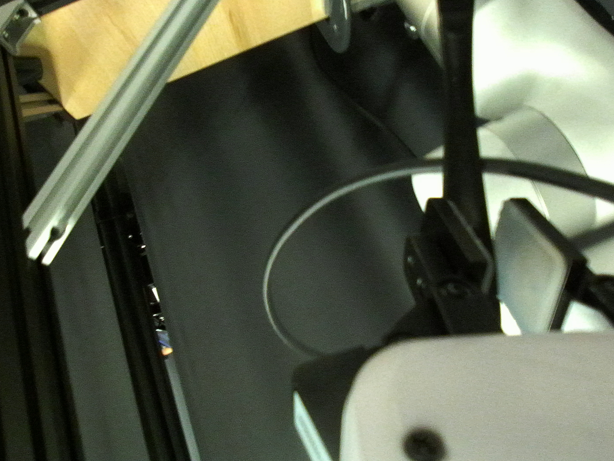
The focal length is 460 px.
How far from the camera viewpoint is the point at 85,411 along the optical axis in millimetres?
701

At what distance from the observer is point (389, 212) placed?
2.437 ft

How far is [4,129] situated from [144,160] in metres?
0.53

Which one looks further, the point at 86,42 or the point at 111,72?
the point at 111,72

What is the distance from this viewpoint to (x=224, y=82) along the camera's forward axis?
838 mm

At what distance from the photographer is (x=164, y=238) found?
0.76 m

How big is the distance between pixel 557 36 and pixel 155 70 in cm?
26.6

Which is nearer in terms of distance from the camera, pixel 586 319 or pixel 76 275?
pixel 586 319

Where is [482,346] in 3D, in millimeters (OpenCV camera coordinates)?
(31, 21, 83)

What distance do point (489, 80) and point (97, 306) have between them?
0.67 metres

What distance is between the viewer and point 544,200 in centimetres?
28.9

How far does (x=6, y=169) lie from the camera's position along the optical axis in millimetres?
284

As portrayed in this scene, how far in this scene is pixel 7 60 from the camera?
333 mm

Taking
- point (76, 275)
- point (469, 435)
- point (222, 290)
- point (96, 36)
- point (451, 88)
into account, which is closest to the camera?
point (469, 435)

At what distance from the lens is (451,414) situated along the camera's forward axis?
0.07 meters

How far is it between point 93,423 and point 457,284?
737mm

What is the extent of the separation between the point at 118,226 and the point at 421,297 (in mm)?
738

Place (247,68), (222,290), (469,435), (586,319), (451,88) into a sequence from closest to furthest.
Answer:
(469,435)
(586,319)
(451,88)
(222,290)
(247,68)

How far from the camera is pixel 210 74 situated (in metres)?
0.85

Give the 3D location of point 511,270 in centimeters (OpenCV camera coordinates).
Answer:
(6.5, 1.3, 15.0)

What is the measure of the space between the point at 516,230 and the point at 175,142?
2.452 ft

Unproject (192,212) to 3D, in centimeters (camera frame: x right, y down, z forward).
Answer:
(-19.3, -3.0, 76.5)

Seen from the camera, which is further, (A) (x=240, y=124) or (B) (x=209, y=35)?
(A) (x=240, y=124)
